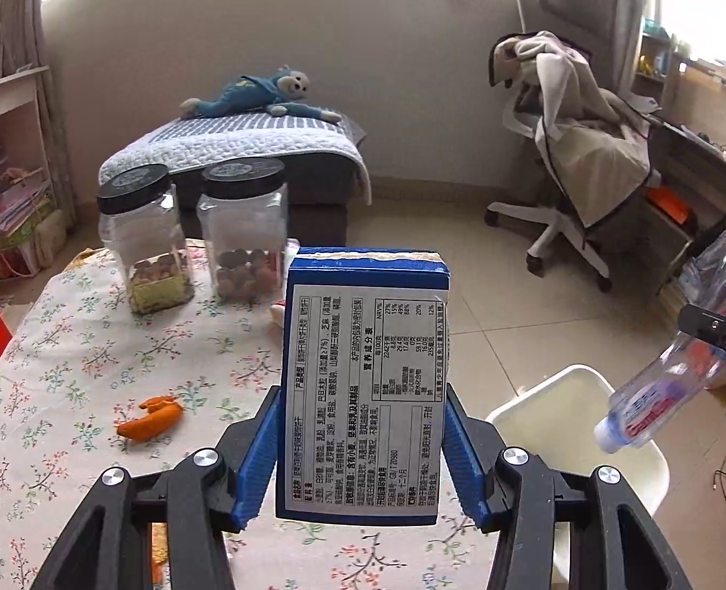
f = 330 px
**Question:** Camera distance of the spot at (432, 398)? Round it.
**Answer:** Roughly 10 cm from the viewpoint.

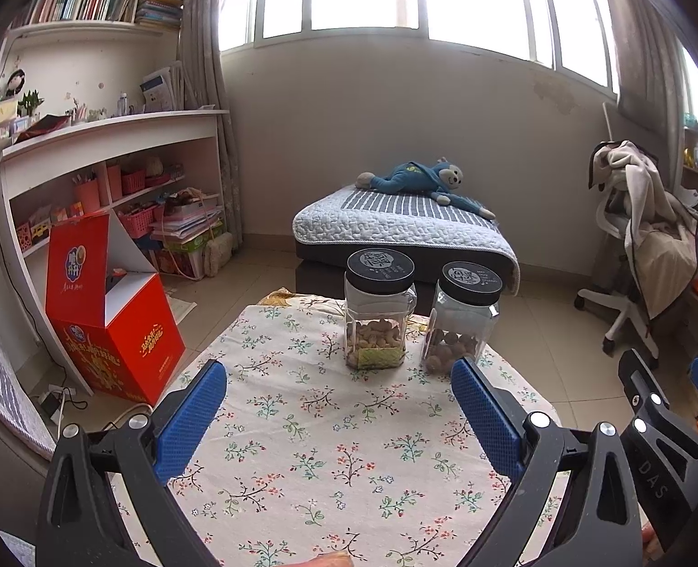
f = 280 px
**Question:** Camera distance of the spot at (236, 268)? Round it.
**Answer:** Roughly 124 cm from the viewpoint.

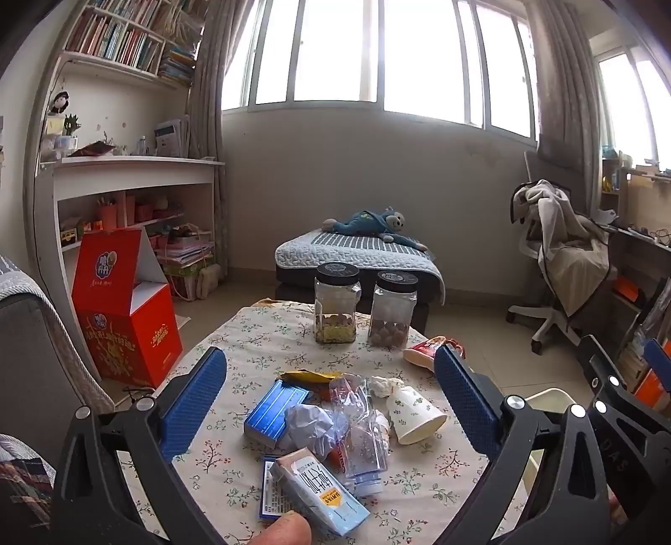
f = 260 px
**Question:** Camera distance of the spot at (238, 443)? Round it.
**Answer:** Roughly 30 cm from the viewpoint.

